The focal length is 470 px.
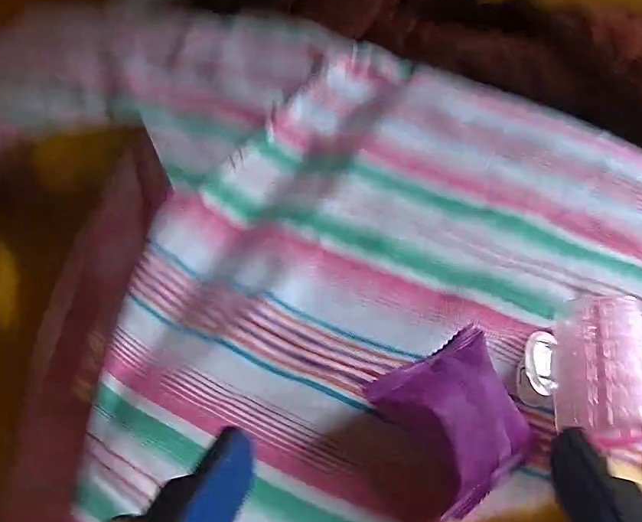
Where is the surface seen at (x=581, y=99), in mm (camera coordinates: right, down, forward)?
(216, -145, 341)

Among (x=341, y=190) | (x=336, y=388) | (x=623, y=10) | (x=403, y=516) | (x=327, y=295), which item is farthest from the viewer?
(x=623, y=10)

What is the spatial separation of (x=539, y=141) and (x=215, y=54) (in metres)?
0.281

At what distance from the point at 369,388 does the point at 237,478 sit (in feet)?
0.285

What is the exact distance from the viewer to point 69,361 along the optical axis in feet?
0.589

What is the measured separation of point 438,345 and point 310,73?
0.239 m

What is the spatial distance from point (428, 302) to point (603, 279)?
0.317 feet

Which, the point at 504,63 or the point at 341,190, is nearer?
the point at 341,190

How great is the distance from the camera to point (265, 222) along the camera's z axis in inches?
10.28

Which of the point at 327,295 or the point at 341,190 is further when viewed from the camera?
the point at 341,190

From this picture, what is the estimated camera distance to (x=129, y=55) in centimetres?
42.5

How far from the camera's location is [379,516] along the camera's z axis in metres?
0.162

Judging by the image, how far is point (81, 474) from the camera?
0.179 meters

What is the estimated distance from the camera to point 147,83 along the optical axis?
1.235 feet

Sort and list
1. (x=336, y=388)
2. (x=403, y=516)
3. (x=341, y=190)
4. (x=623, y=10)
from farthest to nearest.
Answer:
(x=623, y=10), (x=341, y=190), (x=336, y=388), (x=403, y=516)

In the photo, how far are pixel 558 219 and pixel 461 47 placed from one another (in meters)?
0.218

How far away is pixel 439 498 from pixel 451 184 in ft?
0.561

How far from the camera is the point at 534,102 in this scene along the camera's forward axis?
1.182 feet

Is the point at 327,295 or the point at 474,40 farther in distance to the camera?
the point at 474,40

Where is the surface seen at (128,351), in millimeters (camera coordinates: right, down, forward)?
(-99, 43, 222)

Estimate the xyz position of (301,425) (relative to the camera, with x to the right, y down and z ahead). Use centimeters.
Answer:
(-0.9, 6.8, 18.7)

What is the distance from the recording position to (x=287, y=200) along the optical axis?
0.882ft

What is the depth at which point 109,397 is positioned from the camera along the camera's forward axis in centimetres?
20.6
